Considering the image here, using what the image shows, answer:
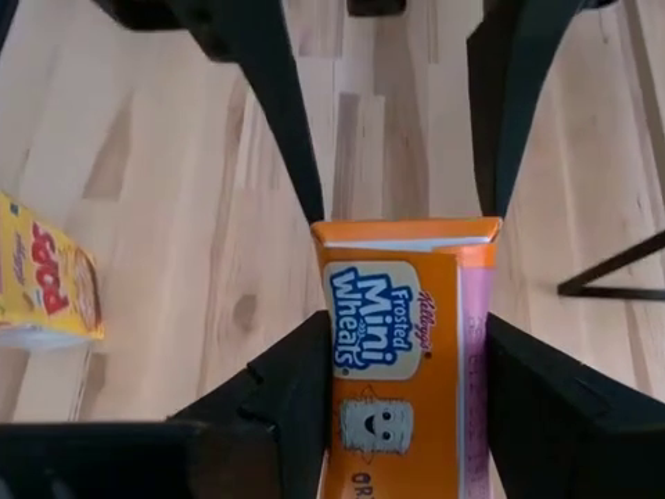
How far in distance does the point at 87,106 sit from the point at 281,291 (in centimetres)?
25.1

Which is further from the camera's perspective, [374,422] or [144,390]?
[144,390]

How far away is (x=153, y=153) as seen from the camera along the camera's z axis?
0.413 meters

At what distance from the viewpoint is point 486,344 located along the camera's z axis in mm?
88

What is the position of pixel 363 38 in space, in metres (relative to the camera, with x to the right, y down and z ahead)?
(0.033, -0.220, 0.465)

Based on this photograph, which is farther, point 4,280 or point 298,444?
point 4,280

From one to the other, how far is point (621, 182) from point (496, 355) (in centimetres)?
43.7

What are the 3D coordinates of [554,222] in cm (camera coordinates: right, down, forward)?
(21.0, -2.5, 40.9)

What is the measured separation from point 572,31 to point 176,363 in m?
0.530

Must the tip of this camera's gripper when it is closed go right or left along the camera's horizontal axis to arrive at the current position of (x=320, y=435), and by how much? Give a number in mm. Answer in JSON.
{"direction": "left", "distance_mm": 21}

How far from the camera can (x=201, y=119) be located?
1.398 feet

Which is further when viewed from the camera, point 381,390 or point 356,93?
point 356,93

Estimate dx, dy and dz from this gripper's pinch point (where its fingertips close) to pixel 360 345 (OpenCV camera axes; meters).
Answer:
(-0.013, 0.001, -0.018)

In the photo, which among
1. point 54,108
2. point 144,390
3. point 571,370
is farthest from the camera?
point 54,108

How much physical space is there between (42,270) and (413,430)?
0.928 ft

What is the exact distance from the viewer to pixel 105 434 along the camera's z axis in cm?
3.7

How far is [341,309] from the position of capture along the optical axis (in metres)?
0.091

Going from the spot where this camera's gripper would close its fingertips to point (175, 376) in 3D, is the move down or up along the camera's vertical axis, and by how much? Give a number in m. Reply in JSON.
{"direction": "down", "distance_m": 0.079}

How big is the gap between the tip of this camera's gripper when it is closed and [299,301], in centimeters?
27.3

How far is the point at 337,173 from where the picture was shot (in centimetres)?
41.5

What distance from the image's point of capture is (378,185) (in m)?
0.413

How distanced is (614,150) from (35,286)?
0.506 metres

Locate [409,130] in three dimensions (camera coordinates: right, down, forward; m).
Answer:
(0.075, -0.115, 0.433)

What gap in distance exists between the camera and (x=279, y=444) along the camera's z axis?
62 mm

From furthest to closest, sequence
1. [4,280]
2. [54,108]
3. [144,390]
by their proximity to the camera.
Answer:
[54,108]
[144,390]
[4,280]

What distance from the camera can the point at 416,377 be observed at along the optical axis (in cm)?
8.8

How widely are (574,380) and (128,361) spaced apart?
1.164 feet
